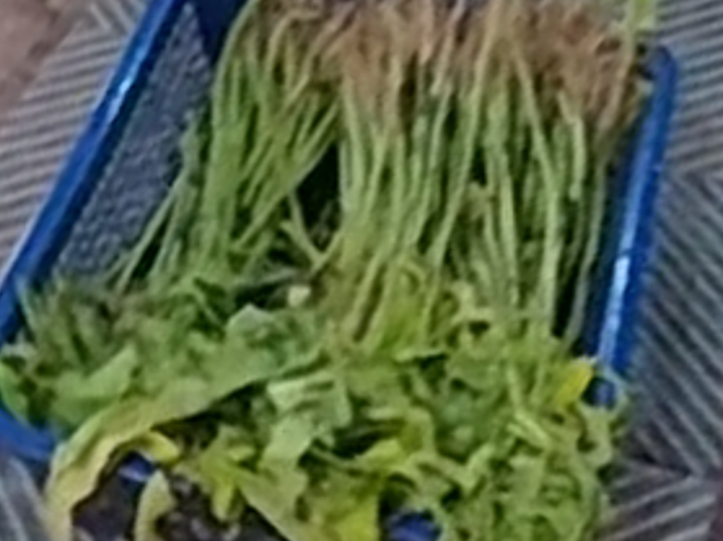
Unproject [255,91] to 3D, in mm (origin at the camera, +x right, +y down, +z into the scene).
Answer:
(-52, -87, 891)

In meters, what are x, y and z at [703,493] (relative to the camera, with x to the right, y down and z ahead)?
(0.152, 0.099, 0.813)

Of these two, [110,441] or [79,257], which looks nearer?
[110,441]

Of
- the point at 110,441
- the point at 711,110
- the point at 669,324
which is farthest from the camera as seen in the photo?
the point at 711,110

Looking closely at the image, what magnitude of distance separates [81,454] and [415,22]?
0.313m

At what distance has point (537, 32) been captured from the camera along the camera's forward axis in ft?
2.869

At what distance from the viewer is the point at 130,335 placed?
792mm

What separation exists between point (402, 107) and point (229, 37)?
11.0 cm

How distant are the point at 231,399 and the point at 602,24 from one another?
288 millimetres

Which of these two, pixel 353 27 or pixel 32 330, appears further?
pixel 353 27

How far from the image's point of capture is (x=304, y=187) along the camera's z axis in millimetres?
881

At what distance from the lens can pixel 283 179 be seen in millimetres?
855

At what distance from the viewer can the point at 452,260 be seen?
0.805 metres

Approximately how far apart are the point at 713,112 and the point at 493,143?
20.2 centimetres

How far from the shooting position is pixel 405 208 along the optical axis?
816mm

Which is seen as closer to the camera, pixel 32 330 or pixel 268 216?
pixel 32 330

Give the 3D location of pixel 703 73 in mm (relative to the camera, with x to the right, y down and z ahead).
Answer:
(192, -110, 1023)

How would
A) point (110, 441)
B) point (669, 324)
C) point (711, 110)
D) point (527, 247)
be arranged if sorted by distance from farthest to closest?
point (711, 110), point (669, 324), point (527, 247), point (110, 441)

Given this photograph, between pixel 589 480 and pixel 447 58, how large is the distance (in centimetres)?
26.8

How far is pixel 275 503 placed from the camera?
672 mm

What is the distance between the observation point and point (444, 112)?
0.855 meters

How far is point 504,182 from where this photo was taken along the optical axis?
2.697 feet

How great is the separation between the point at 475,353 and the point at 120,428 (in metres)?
0.148
